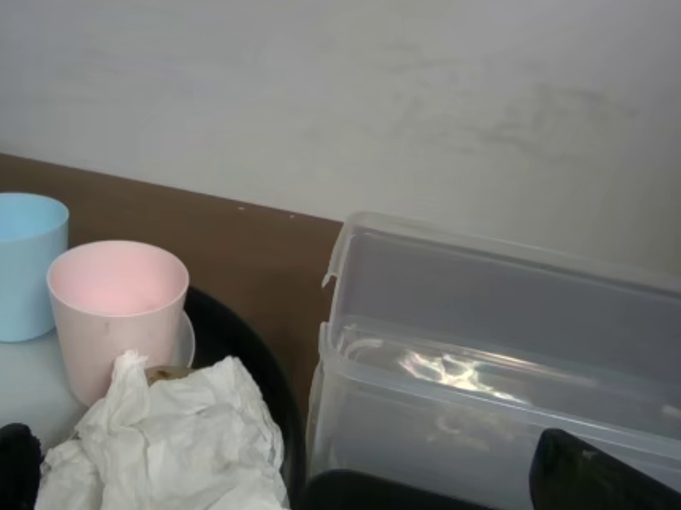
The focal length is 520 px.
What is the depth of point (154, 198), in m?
0.612
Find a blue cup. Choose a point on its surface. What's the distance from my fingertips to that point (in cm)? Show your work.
Where the fingertips would meet: pixel (280, 453), depth ~ 9.5 cm
Blue cup: pixel (7, 298), depth ~ 32.3 cm
Ahead = object depth - fingertip depth = 32.3 - 9.5 = 22.8 cm
Right of the fingertips ~ -17.3 cm
Down from the fingertips ~ -1.3 cm
Total distance = sqrt(ahead**2 + right**2 + down**2) = sqrt(22.8**2 + (-17.3)**2 + (-1.3)**2) = 28.6 cm
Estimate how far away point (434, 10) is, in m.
0.507
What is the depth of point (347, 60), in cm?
54.4
